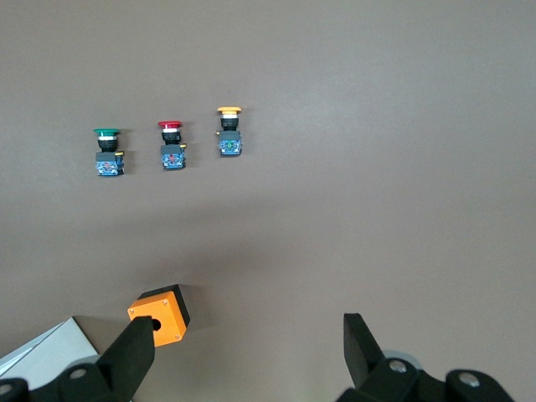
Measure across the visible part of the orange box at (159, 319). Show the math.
True size ≈ 9.7 cm
Opposite edges: (150, 290), (168, 343)
Size in pixels = √((168 - 150)² + (343 - 290)²) = 56 px
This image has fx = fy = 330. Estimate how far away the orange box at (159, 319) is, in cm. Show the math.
Depth = focal length · true size / size in pixels = 330 · 9.7 / 56 = 57.2 cm
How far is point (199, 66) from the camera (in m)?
0.53
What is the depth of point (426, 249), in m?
0.59
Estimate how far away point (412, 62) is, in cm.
53.3
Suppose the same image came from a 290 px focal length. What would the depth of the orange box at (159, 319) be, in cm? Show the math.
Depth = focal length · true size / size in pixels = 290 · 9.7 / 56 = 50.2 cm
